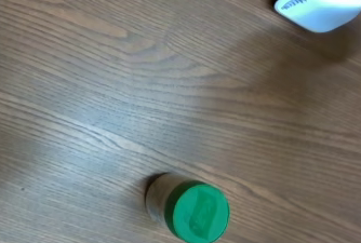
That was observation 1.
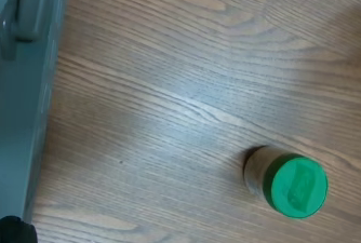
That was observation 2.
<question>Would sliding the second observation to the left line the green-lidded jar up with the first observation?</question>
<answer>Yes</answer>
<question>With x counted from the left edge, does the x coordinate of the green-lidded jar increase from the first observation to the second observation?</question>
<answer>Yes</answer>
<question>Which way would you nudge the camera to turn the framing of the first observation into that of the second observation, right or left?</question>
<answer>Left</answer>
